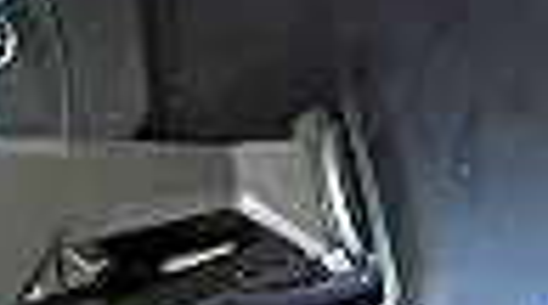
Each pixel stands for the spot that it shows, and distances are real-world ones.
So how far is the spot at pixel <516, 53> from the spot at pixel <211, 160>? Answer: ~0.267 m
So how far is the spot at pixel <262, 251> from the spot at pixel <415, 296>? Answer: ~0.170 m
So how far is the spot at pixel <319, 268> from the spot at pixel <420, 279>? Answer: ~0.091 m
